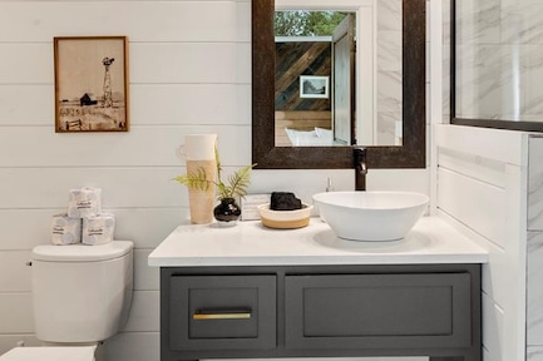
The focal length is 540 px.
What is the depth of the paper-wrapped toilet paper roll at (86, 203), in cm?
210.0
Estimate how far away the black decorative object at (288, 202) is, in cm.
202.9
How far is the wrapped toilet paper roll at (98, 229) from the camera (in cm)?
208.4
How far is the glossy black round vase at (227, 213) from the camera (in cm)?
199.6
